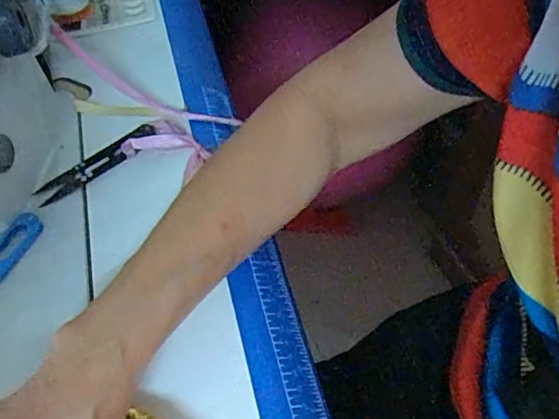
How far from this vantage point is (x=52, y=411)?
0.251 metres

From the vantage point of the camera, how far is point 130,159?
1.337 ft

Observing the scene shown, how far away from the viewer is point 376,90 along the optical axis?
326mm

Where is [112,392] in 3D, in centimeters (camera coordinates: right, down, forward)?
(-8.3, 9.1, 26.6)

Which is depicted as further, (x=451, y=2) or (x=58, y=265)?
(x=58, y=265)

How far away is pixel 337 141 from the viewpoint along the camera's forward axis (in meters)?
0.336

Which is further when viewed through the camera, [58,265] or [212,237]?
[58,265]

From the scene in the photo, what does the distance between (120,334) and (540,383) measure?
25.5 cm

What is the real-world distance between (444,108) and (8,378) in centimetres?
31.3

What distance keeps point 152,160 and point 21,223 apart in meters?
0.103

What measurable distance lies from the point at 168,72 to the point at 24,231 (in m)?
0.278

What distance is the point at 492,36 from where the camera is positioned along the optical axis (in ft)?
0.885

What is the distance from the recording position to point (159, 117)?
43.7cm

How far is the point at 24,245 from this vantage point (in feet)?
1.214

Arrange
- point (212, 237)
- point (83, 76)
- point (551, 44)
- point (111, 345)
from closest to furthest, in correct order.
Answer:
point (551, 44), point (111, 345), point (212, 237), point (83, 76)

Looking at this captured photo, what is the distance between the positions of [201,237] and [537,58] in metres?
0.195

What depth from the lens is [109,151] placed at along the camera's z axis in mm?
414

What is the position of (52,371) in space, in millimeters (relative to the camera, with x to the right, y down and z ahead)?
(-112, 80, 262)

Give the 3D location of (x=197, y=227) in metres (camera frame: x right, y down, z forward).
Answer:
(-0.047, 0.010, 0.310)

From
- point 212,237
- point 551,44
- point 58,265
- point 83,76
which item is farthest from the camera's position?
point 83,76

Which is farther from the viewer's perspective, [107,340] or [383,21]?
[383,21]

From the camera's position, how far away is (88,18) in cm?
51.4

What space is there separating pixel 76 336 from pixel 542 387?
0.907ft
